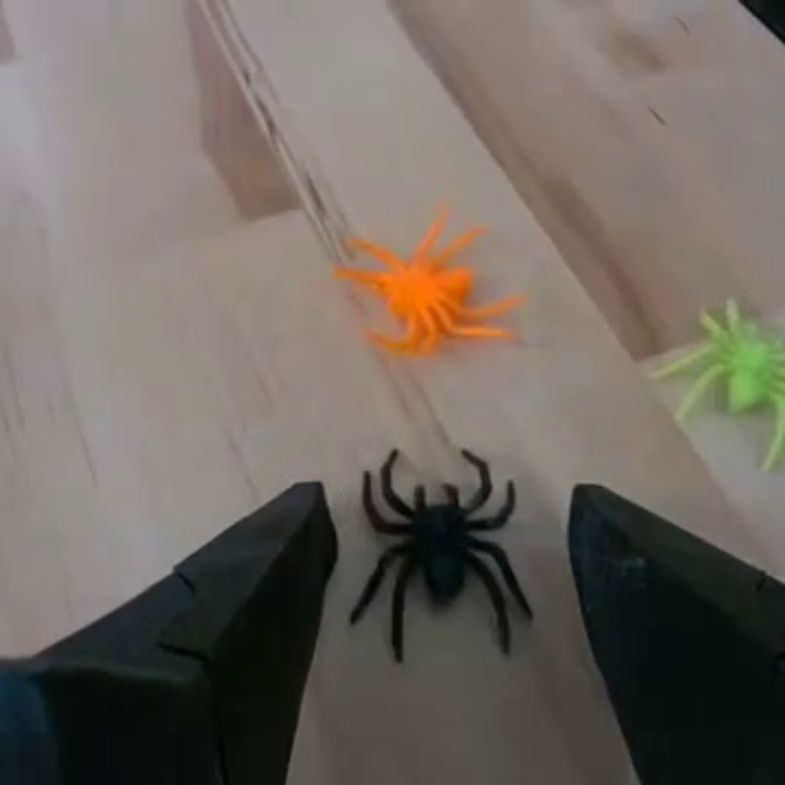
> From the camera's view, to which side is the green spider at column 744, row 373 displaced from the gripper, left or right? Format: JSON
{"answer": "right"}
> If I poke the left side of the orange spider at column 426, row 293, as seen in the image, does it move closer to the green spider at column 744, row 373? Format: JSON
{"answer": "yes"}
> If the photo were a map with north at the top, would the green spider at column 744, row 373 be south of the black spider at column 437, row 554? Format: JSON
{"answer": "no"}
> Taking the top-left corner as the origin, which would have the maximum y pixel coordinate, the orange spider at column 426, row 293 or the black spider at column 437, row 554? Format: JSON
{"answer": "the black spider"}
